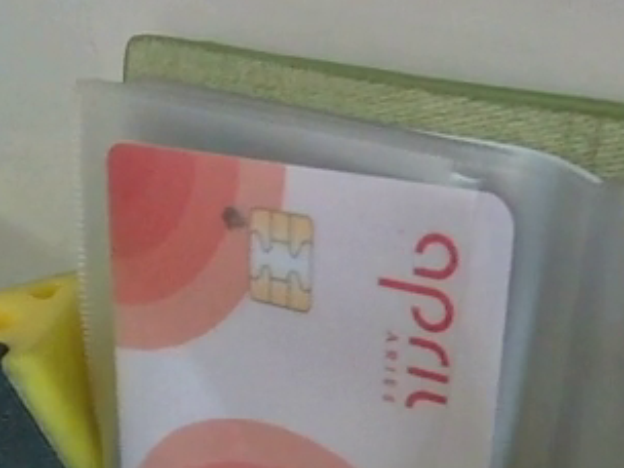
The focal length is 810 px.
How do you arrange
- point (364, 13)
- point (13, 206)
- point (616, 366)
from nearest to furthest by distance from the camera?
1. point (616, 366)
2. point (364, 13)
3. point (13, 206)

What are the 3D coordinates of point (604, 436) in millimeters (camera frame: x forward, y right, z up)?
(81, 30, -21)

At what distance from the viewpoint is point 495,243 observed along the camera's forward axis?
82 millimetres

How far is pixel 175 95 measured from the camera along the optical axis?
0.380ft

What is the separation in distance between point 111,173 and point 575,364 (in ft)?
0.203

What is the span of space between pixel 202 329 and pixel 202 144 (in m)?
0.024

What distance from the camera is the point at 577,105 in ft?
0.266

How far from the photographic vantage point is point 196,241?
0.330 ft

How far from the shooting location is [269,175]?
0.307 feet

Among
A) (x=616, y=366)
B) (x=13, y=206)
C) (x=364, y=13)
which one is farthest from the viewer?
(x=13, y=206)

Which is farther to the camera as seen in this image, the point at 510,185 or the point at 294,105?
the point at 294,105

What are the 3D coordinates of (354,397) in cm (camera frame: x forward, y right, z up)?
(9.4, 0.5, -1.9)

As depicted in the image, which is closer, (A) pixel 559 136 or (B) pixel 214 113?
(A) pixel 559 136

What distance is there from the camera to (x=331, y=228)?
0.091 metres

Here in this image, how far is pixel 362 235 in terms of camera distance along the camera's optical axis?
0.089m

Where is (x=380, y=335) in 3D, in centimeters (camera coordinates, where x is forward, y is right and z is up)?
(9.1, 0.8, -1.2)

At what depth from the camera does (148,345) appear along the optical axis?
0.108 m

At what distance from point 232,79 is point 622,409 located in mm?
68

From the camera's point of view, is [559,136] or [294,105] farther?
[294,105]

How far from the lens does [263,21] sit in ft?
0.365

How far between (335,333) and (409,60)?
0.033m
